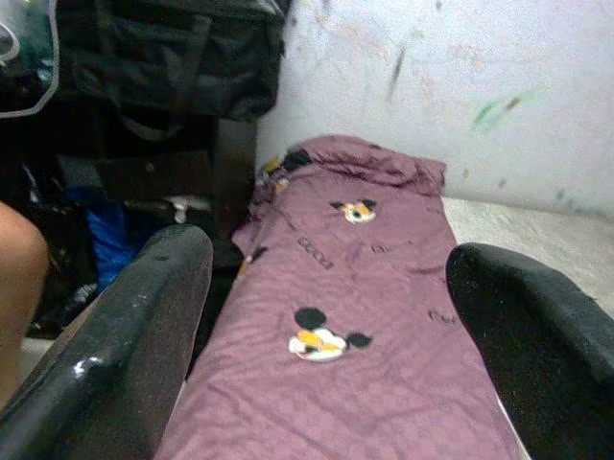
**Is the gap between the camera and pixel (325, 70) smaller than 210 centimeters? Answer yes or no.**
yes

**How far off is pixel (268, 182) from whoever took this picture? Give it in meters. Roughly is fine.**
approximately 1.24 meters

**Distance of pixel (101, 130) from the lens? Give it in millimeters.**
approximately 931 millimeters

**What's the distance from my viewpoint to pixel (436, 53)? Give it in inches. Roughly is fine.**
approximately 44 inches

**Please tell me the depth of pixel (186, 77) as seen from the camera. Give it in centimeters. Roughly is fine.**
approximately 79 centimeters

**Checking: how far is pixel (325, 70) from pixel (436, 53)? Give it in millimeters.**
approximately 319 millimeters

